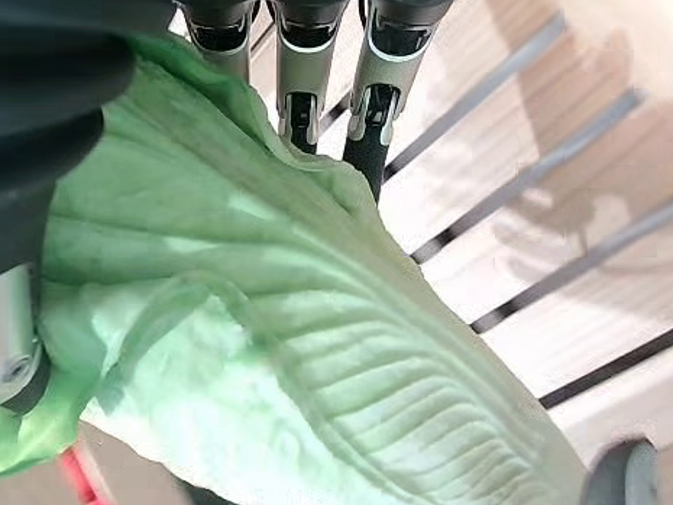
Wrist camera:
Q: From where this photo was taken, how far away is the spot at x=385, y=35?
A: 5.0 inches
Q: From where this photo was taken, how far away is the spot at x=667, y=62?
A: 13.6 inches
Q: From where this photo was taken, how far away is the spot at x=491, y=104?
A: 17.9 inches
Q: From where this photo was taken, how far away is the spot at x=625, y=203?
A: 17.0 inches
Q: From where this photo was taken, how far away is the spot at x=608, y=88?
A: 16.7 inches
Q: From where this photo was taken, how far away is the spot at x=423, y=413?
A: 5.6 inches
